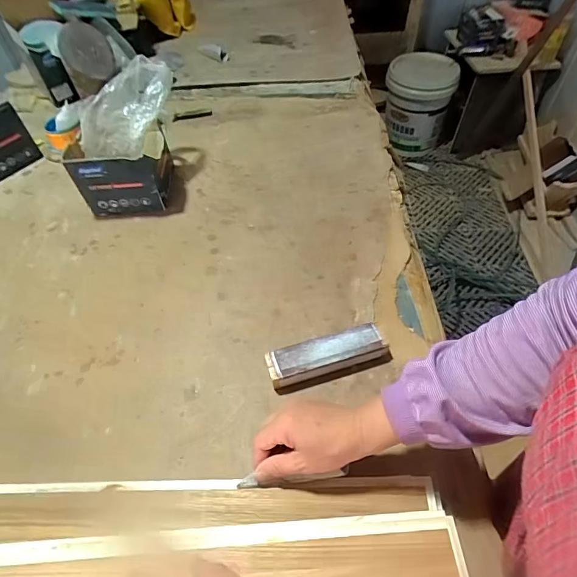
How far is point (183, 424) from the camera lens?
19.25 inches

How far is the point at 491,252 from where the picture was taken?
1599mm

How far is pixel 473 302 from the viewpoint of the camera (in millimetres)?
1459

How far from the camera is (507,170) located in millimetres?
1826

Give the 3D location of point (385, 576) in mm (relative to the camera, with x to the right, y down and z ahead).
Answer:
(84, 250, 349)

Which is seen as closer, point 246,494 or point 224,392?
point 246,494

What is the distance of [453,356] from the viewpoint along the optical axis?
35.3 cm

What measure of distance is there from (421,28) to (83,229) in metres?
2.335

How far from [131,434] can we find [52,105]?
0.792m

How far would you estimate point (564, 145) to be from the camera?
1596mm

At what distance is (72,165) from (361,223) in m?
0.464

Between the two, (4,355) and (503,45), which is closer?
(4,355)

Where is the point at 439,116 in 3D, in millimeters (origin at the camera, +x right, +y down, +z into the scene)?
(703, -799, 1863)

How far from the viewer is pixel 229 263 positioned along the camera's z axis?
63.2 cm

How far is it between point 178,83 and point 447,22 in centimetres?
186.0

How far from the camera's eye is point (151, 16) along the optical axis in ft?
3.435

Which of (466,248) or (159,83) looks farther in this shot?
(466,248)

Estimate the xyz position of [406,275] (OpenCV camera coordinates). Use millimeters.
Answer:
(182, -20, 616)

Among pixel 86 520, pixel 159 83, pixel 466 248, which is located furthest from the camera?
pixel 466 248

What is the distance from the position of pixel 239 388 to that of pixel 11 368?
0.310 metres

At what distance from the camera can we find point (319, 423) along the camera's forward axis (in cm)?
37.6

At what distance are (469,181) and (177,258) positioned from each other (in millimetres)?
1665

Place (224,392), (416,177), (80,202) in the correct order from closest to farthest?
(224,392) < (80,202) < (416,177)
